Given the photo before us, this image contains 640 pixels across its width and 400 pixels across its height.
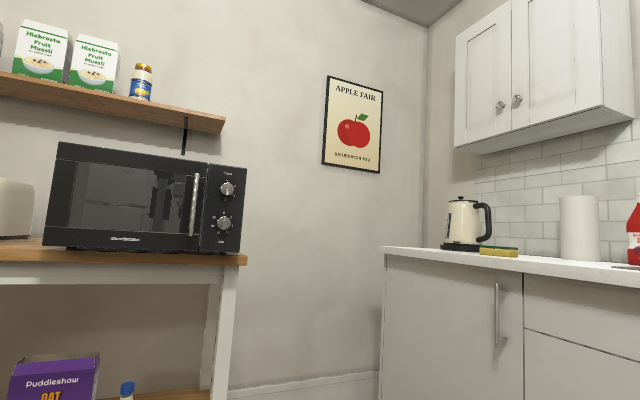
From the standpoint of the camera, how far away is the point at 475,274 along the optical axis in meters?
0.952

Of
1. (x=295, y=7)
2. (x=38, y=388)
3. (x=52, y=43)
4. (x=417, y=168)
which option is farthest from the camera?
(x=417, y=168)

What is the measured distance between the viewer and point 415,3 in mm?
1935

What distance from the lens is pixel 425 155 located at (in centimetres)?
204.4

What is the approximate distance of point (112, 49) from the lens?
119.9 centimetres

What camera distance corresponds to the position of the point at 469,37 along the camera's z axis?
152.9cm

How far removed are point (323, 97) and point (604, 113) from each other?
1.235 metres

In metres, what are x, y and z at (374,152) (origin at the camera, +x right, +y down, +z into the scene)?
(0.333, -0.290, 1.877)

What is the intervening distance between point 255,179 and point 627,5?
1648mm

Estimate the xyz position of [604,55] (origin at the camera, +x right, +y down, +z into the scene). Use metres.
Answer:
(0.957, -0.486, 1.034)

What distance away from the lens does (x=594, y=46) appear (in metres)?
1.036

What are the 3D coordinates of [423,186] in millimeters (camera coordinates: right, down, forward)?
(683, -89, 2030)

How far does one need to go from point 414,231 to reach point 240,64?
4.640 ft

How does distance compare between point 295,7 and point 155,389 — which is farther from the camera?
point 295,7

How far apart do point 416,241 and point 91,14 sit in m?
2.043

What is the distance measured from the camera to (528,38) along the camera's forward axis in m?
1.251

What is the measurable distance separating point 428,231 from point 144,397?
167.1 centimetres

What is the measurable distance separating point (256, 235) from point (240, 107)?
66.0 centimetres

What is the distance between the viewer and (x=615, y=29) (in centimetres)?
108.0

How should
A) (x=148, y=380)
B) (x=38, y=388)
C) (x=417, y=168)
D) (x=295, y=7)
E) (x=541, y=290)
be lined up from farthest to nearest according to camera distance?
1. (x=417, y=168)
2. (x=295, y=7)
3. (x=148, y=380)
4. (x=38, y=388)
5. (x=541, y=290)

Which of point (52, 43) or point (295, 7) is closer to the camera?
point (52, 43)

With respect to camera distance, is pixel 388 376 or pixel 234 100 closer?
pixel 388 376

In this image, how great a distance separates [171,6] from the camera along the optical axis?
4.852ft
